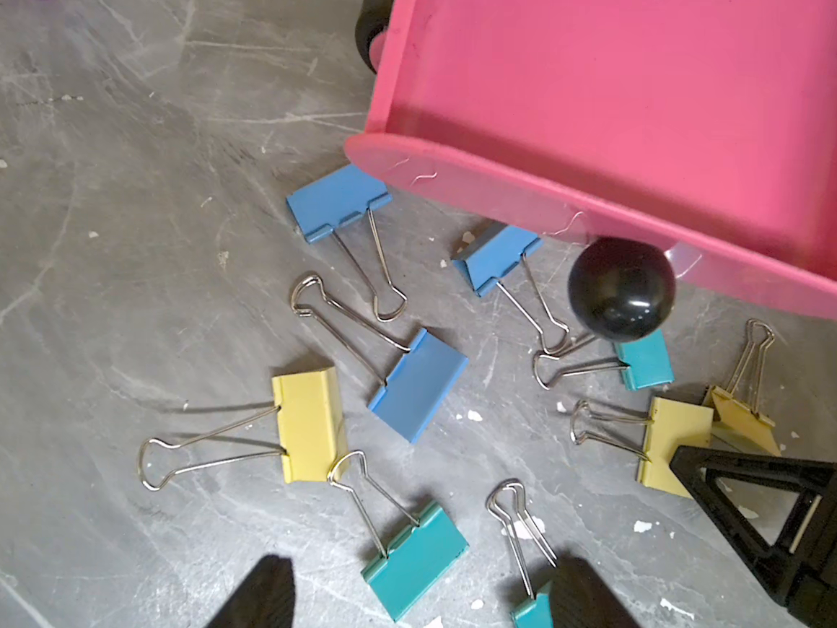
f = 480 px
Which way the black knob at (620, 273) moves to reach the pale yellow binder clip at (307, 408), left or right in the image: left.
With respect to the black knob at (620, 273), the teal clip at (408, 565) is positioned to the left in the frame.
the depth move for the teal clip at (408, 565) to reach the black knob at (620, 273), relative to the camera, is closer
